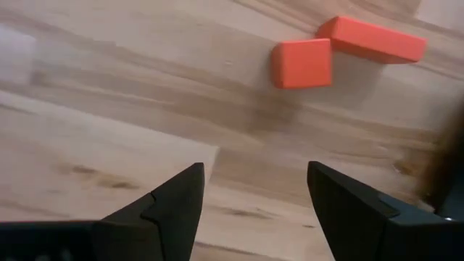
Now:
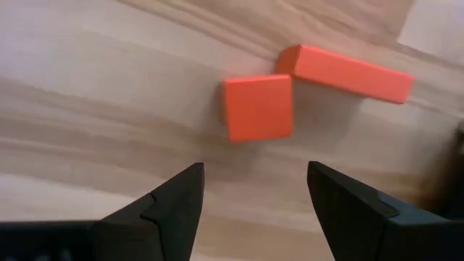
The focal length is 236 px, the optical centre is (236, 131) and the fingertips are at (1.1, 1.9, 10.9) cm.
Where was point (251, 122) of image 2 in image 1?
[300, 73]
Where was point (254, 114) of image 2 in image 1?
[302, 66]
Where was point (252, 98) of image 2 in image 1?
[302, 55]
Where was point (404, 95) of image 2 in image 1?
[420, 55]
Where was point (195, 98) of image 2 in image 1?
[252, 61]
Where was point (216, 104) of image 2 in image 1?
[268, 66]
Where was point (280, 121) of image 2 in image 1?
[322, 74]
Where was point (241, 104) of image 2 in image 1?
[294, 58]
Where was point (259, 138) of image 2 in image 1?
[305, 86]
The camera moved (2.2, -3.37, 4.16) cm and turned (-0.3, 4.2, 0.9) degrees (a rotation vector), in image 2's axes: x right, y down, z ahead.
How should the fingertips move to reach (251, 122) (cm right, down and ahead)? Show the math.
Same point in image 1: (300, 73)
Lens distortion: small
With the camera's turn undone = (300, 73) rotated by (0.3, -4.2, -0.9) degrees = (281, 72)
Shift in y = 72 − 122 = -50 px
Pixels from centre = 72 − 131 = -59 px
Depth = (focal length × move down − pixels from centre × move ahead) / shift = (236 × (-3.37) − (-59) × 4.16) / (-50) = (-795.32 − (-245.44)) / (-50) = -549.88 / (-50) = 11.0 cm
Right of the camera = (x − centre x) × depth / focal length = (251 − 236) × 11.0 / 236 = 0.7 cm
Down from the camera = (y − centre y) × depth / focal length = (122 − 131) × 11.0 / 236 = -0.4 cm
From the fingertips = (right, down, depth) − fingertips = (0.7, -0.4, 11.0) − (1.1, 1.9, 10.9) = (-0.4, -2.3, 0.1) cm
Between the fingers? no
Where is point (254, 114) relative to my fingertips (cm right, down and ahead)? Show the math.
Same point in image 1: (302, 66)
Lens distortion: small
With the camera's turn undone = (302, 66) rotated by (0.3, -4.2, -0.9) degrees = (283, 65)
Shift in y = 65 − 114 = -49 px
Pixels from centre = 65 − 131 = -66 px
Depth = (focal length × move down − pixels from centre × move ahead) / shift = (236 × (-3.37) − (-66) × 4.16) / (-49) = (-795.32 − (-274.56)) / (-49) = -520.76 / (-49) = 10.6 cm
Right of the camera = (x − centre x) × depth / focal length = (254 − 236) × 10.6 / 236 = 0.8 cm
Down from the camera = (y − centre y) × depth / focal length = (114 − 131) × 10.6 / 236 = -0.8 cm
From the fingertips = (right, down, depth) − fingertips = (0.8, -0.8, 10.6) − (1.1, 1.9, 10.9) = (-0.3, -2.7, -0.3) cm
Between the fingers? no
